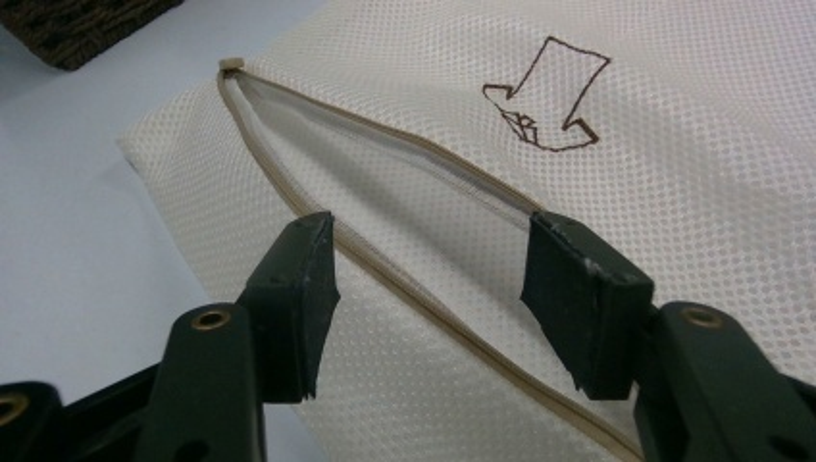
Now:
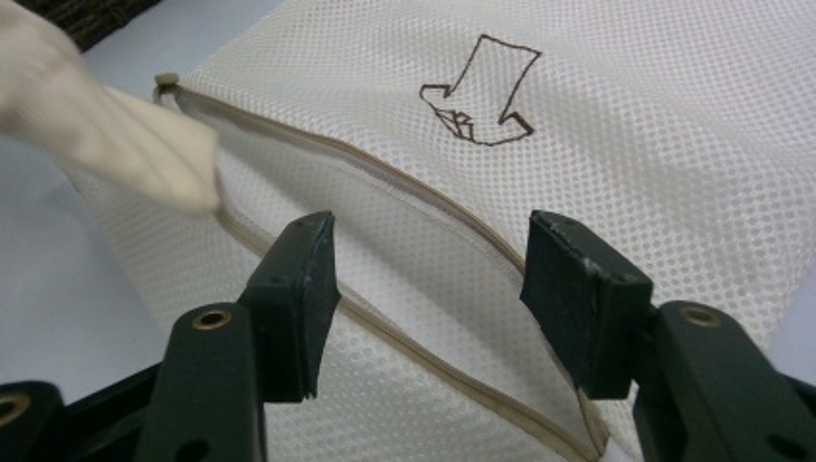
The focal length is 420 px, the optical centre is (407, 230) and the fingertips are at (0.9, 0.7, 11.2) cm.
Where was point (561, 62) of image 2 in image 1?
[631, 70]
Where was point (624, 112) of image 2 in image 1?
[697, 126]
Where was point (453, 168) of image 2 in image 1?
[519, 170]
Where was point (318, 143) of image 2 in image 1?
[384, 133]
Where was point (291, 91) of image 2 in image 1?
[354, 81]
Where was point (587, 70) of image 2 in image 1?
[659, 80]
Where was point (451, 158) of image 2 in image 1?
[517, 161]
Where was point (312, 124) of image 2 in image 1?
[378, 115]
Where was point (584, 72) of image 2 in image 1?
[655, 82]
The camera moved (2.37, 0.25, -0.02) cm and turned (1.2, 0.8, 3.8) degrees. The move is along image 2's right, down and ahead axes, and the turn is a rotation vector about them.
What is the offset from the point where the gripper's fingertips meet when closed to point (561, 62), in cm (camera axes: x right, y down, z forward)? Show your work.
In image 1: (631, 70)
Lens distortion: small
Corrected for the turn = (631, 70) rotated by (-1.2, -0.8, -3.8) degrees = (611, 67)
Shift in x = 611 - 561 = 50 px
Pixels from centre = 611 - 407 = 204 px
Depth = (focal length · move right - pixels from centre · move ahead) / shift = (420 · 2.37 - 204 · (-0.02)) / 50 = (995.4 - (-4.08)) / 50 = 999.48 / 50 = 20.0 cm
Right of the camera = (x - centre x) · depth / focal length = (561 - 407) · 20.0 / 420 = 7.3 cm
Down from the camera = (y - centre y) · depth / focal length = (62 - 230) · 20.0 / 420 = -8.0 cm
Offset = (right, down, depth) - fingertips = (7.3, -8.0, 20.0) - (0.9, 0.7, 11.2) = (6.4, -8.7, 8.8) cm
Between the fingers? no
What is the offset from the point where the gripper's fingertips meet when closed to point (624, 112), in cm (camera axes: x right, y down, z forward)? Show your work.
In image 1: (697, 126)
Lens distortion: small
Corrected for the turn = (697, 126) rotated by (-1.2, -0.8, -3.8) degrees = (680, 118)
Shift in x = 680 - 624 = 56 px
Pixels from centre = 680 - 407 = 273 px
Depth = (focal length · move right - pixels from centre · move ahead) / shift = (420 · 2.37 - 273 · (-0.02)) / 56 = (995.4 - (-5.46)) / 56 = 1000.86 / 56 = 17.9 cm
Right of the camera = (x - centre x) · depth / focal length = (624 - 407) · 17.9 / 420 = 9.2 cm
Down from the camera = (y - centre y) · depth / focal length = (112 - 230) · 17.9 / 420 = -5.0 cm
Offset = (right, down, depth) - fingertips = (9.2, -5.0, 17.9) - (0.9, 0.7, 11.2) = (8.3, -5.7, 6.7) cm
Between the fingers? no
